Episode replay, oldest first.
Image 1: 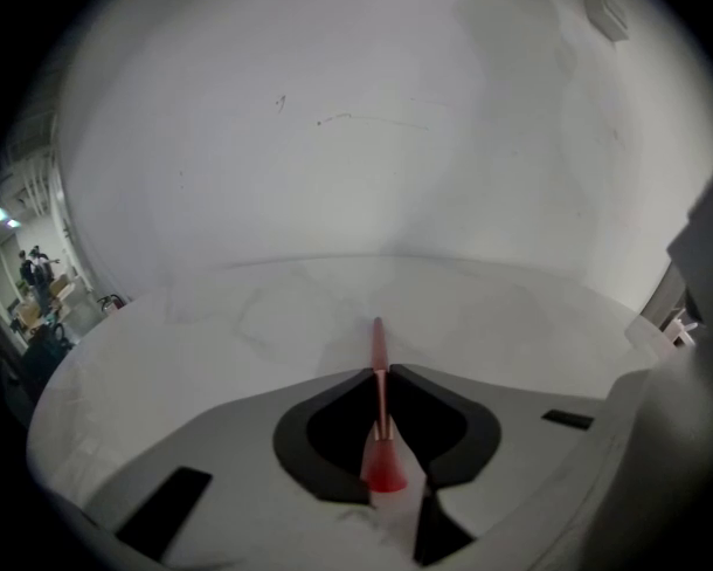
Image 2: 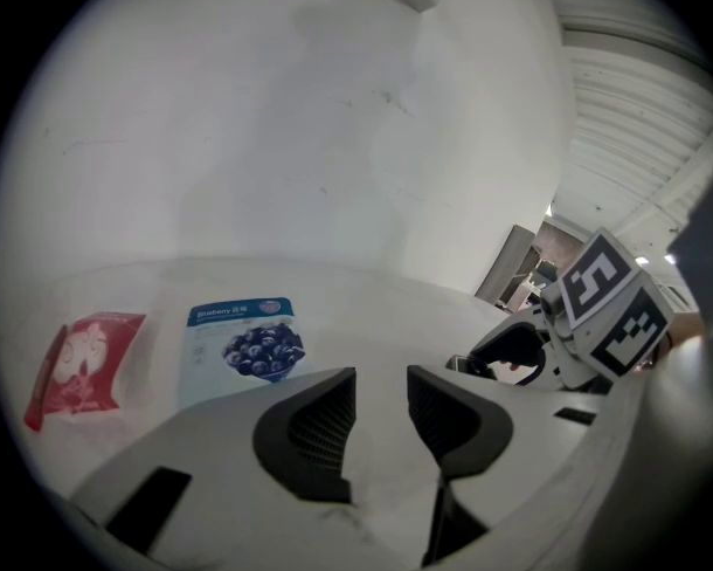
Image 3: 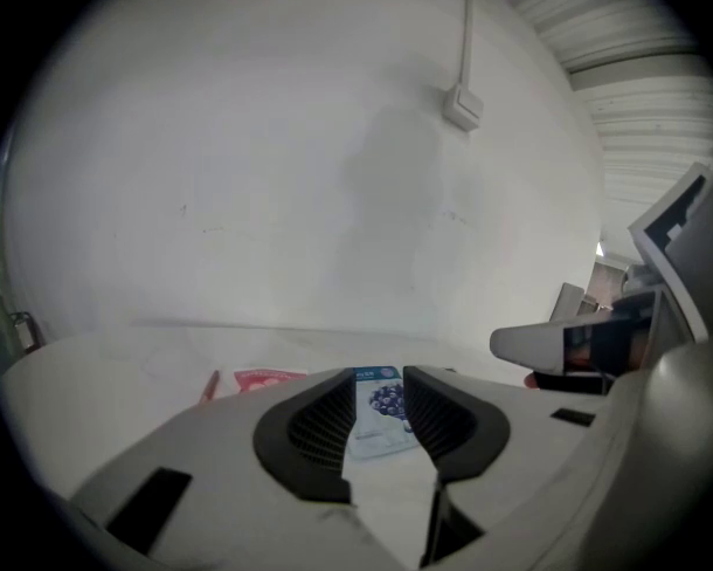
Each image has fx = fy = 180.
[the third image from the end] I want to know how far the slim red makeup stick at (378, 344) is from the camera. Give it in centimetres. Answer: 12.7 cm
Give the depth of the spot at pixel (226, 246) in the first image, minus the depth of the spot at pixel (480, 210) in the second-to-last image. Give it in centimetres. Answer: -20.7 cm
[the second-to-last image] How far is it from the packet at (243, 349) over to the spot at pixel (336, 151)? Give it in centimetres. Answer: 29.5 cm
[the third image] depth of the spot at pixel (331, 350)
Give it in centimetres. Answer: 32.8 cm
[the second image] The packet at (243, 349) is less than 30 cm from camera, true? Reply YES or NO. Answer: YES
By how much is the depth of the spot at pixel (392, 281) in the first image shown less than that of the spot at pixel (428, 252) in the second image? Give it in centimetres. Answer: 27.8 cm
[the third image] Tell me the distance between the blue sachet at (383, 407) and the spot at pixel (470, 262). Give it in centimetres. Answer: 40.0 cm
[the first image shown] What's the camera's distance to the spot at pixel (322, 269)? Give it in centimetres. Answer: 21.4 cm
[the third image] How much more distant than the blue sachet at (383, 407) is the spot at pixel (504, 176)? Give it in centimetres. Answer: 13.3 cm
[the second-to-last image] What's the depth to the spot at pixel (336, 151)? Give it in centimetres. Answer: 24.0 cm
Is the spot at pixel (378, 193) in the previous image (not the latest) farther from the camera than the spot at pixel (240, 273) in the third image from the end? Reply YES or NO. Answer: YES
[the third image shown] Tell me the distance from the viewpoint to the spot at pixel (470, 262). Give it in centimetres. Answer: 40.8 cm
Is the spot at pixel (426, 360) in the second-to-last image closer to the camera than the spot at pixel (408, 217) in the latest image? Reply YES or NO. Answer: YES
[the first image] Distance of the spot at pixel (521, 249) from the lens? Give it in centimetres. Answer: 21.6 cm
